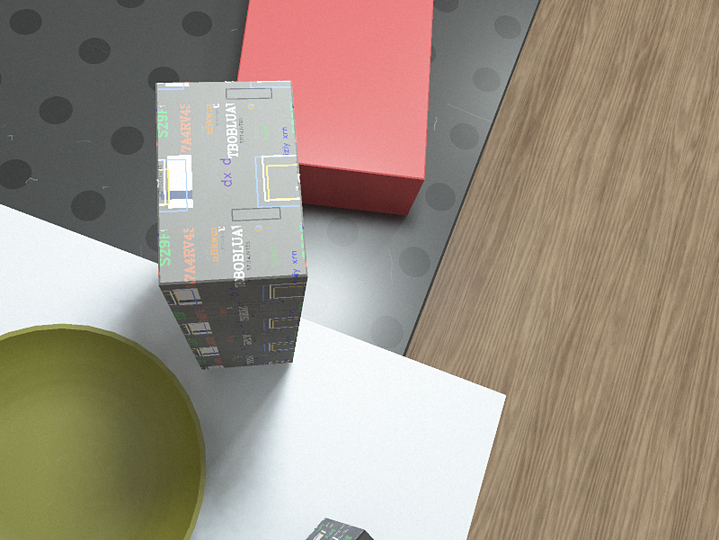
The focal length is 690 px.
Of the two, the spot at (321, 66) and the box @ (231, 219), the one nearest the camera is the box @ (231, 219).
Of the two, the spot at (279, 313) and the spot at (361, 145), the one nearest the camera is the spot at (279, 313).
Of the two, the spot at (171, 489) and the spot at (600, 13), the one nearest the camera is the spot at (171, 489).
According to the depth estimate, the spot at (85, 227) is 46.7 cm from the camera.
